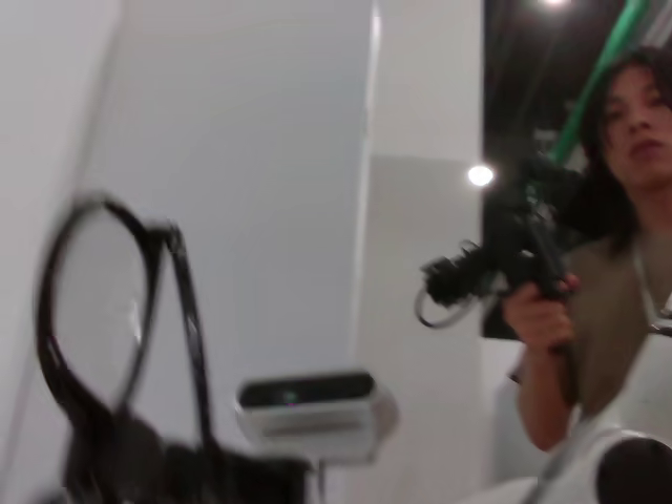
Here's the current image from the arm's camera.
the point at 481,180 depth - 200.4 cm
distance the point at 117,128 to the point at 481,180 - 134.9 cm
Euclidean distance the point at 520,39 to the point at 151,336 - 346.2 cm
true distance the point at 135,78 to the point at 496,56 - 323.9 cm
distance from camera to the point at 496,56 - 377.2 cm
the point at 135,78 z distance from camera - 92.7 cm
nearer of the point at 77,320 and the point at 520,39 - the point at 77,320
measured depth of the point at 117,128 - 90.0 cm
